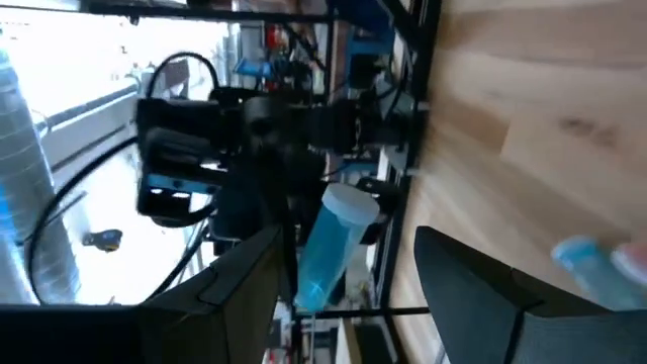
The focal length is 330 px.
The distance separating the blue bottle seen at (349, 211) from the fingertips is 3.7 centimeters.
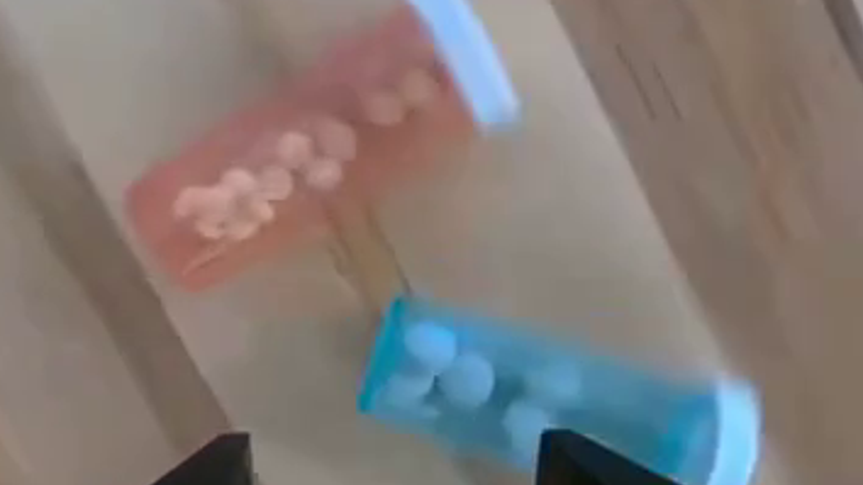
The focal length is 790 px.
The distance separating the pink bottle seen at (401, 96) from the fingertips is 6.7 centimeters.
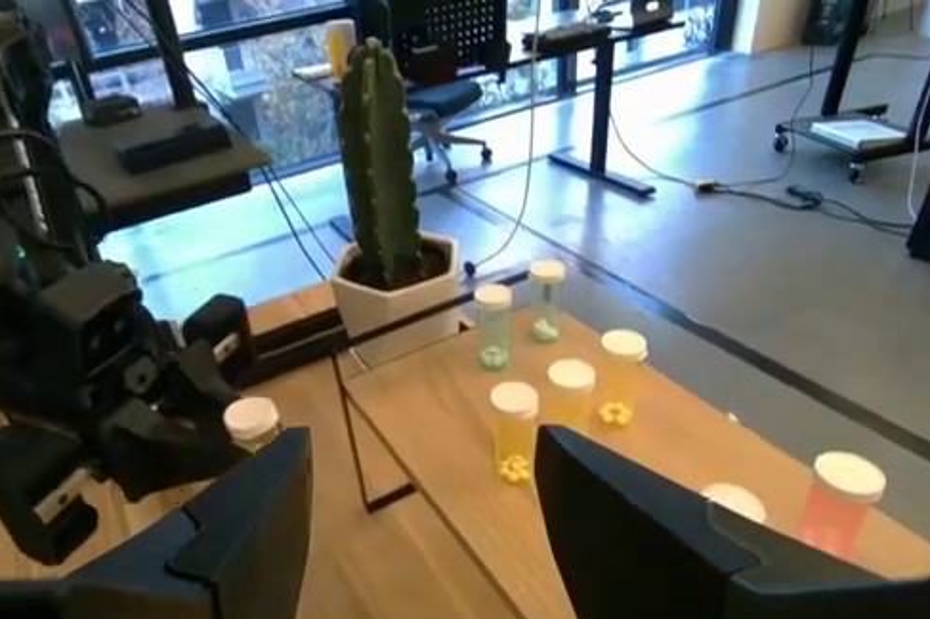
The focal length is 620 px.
The distance separating the white cap seen at (848, 474) from the fingertips is 26.4 centimeters.
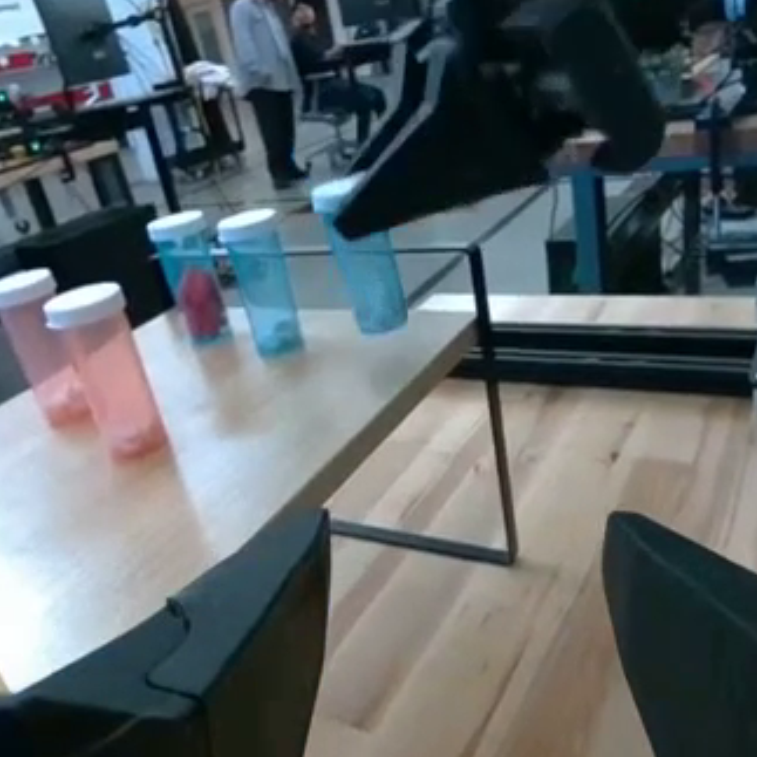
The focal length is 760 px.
The distance separating the blue bottle seen at (249, 230) from the fingertips is 25.4 centimeters.
